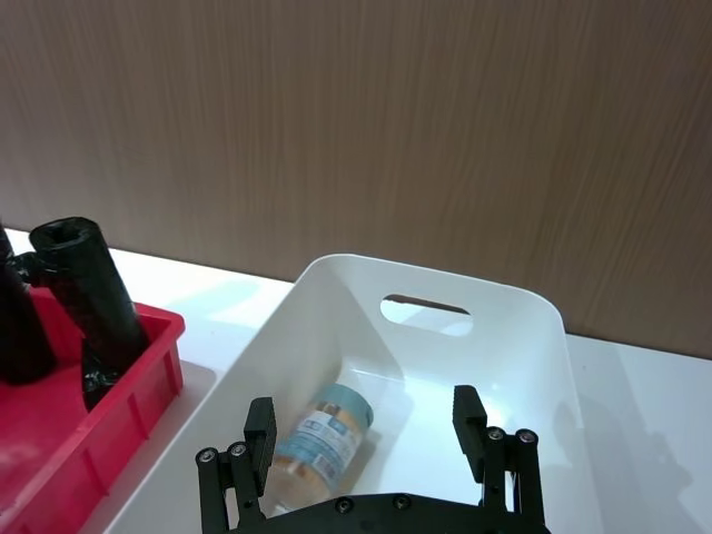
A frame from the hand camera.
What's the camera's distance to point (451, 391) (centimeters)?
Roughly 39.3 cm from the viewpoint.
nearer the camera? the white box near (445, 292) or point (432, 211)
The white box near (445, 292) is nearer the lens.
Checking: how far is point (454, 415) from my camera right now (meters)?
Roughly 0.158 m from the viewpoint.
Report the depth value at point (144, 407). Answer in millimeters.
328 mm, roughly.
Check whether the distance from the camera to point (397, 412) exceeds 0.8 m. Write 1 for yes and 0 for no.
0
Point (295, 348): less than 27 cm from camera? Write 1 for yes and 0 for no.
0
